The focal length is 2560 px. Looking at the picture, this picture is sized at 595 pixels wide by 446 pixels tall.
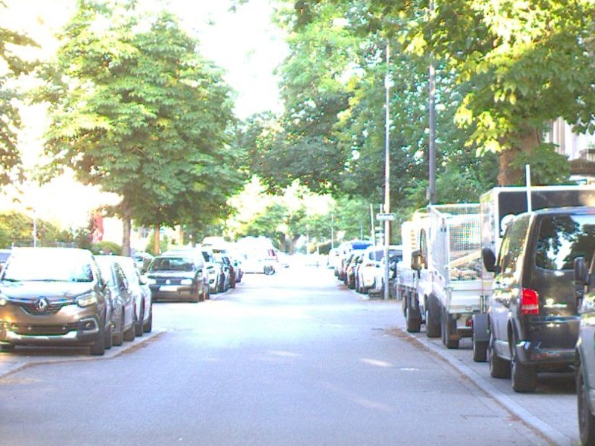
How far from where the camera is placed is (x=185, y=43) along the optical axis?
259 ft

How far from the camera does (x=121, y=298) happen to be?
124 feet

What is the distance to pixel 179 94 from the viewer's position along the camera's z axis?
257 ft

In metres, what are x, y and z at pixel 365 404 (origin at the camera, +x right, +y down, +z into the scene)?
(0.66, 1.75, 24.93)

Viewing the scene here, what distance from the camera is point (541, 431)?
21.7 meters

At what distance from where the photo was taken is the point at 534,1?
41.7 m

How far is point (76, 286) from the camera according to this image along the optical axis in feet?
122

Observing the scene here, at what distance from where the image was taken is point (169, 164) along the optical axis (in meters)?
78.7

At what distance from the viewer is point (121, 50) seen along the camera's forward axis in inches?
3113

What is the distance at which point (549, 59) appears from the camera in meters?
40.6
